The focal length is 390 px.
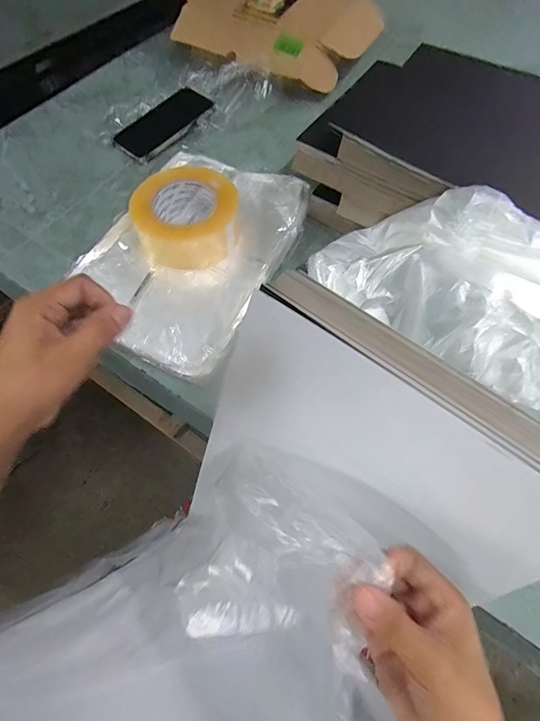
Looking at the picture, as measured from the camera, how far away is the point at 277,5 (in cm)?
72.5

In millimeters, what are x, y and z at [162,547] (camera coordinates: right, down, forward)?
(-115, 201, 422)

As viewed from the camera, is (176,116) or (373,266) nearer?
(373,266)

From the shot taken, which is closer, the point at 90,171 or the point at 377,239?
the point at 377,239

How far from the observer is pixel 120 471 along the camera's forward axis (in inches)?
50.18

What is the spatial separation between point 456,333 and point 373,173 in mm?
247

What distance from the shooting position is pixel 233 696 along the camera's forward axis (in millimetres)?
310

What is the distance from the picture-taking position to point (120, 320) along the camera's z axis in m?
0.273

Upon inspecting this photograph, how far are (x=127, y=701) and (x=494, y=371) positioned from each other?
1.305 ft

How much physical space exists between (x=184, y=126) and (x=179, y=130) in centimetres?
1.3

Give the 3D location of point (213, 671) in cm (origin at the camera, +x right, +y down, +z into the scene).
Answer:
(-4.6, 25.3, 31.9)

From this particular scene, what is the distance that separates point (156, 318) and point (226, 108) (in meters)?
0.437

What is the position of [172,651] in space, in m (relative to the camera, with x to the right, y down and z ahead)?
(-0.078, 0.233, 0.314)

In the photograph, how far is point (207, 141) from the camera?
0.667 meters

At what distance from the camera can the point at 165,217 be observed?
53.0 cm

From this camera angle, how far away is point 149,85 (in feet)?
2.359

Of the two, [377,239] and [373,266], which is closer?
[373,266]

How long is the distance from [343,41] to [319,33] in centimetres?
4.5

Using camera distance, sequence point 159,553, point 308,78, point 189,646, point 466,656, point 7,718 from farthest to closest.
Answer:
point 308,78 > point 159,553 > point 189,646 > point 466,656 > point 7,718

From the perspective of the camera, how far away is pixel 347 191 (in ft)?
1.654

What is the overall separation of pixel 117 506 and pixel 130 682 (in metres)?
1.076

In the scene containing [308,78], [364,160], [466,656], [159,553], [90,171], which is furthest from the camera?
[308,78]

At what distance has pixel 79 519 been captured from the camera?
1234 millimetres
